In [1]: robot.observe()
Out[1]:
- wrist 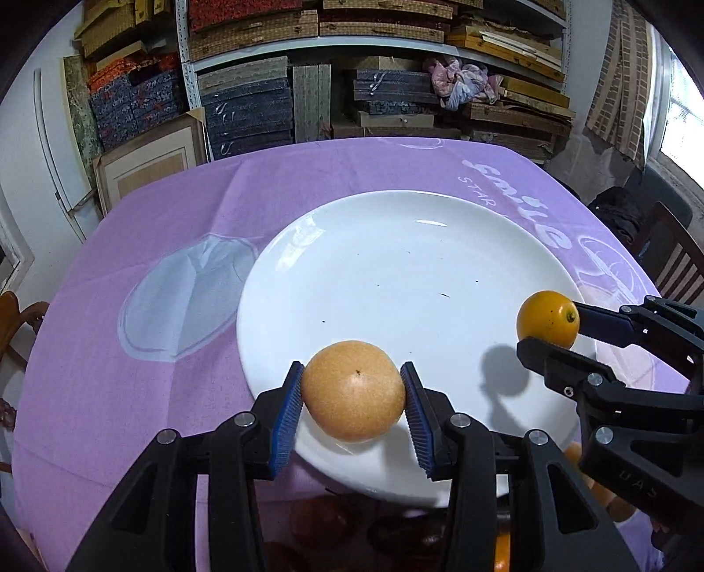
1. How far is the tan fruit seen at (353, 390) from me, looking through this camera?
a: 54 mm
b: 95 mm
b: 95 mm
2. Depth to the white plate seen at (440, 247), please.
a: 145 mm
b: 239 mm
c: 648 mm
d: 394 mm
b: 239 mm
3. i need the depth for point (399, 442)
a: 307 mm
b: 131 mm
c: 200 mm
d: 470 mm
b: 131 mm
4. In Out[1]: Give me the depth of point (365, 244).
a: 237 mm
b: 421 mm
a: 237 mm
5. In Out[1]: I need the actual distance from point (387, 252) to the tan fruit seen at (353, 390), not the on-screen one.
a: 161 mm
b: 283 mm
a: 161 mm
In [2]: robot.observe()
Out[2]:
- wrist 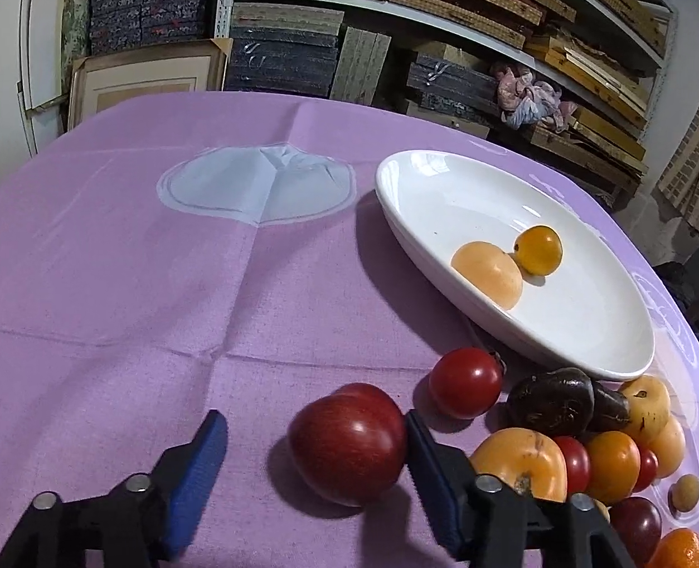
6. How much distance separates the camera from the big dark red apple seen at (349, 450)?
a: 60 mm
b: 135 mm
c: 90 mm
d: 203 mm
c: 90 mm
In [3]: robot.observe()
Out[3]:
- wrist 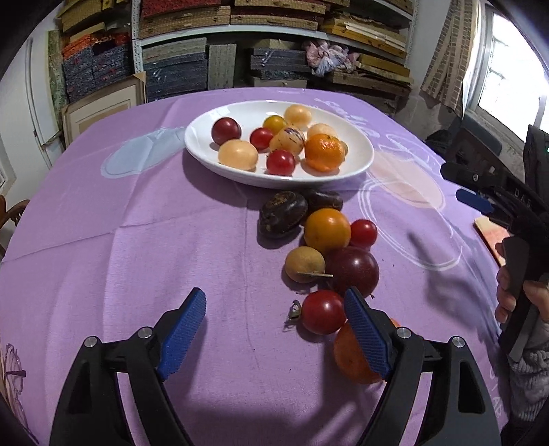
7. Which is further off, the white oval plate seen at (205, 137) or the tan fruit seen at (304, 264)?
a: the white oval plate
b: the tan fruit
a: the white oval plate
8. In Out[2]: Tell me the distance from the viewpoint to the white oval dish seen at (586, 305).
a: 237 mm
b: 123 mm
a: 237 mm
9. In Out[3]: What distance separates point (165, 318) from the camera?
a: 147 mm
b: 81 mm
b: 81 mm
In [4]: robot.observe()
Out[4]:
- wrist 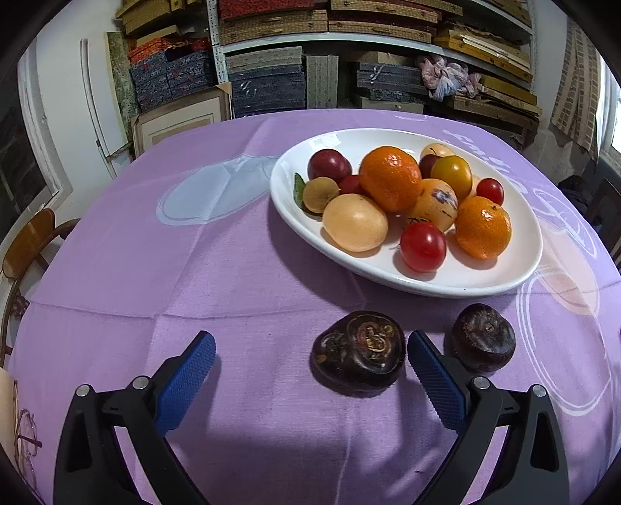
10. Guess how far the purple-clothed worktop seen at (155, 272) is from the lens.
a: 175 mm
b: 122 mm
a: 175 mm
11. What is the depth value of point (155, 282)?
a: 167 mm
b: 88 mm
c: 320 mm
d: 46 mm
a: 167 mm
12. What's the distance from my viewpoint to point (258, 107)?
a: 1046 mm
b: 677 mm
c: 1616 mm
a: 1046 mm
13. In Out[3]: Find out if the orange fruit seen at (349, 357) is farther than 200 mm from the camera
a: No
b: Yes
a: No
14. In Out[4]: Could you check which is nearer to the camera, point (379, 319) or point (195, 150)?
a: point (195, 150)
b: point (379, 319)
b: point (379, 319)
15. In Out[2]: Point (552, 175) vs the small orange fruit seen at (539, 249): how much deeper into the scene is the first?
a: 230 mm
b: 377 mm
b: 377 mm
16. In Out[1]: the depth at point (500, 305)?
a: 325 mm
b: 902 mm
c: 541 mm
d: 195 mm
d: 195 mm
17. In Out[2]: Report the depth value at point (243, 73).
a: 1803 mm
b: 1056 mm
b: 1056 mm
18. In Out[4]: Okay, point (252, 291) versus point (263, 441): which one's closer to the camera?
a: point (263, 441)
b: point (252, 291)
a: point (263, 441)
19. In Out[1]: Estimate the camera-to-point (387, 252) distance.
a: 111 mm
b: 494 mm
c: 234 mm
c: 234 mm
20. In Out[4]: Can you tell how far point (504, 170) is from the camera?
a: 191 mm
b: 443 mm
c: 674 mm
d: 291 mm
d: 291 mm
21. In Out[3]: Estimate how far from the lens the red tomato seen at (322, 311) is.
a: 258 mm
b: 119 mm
b: 119 mm
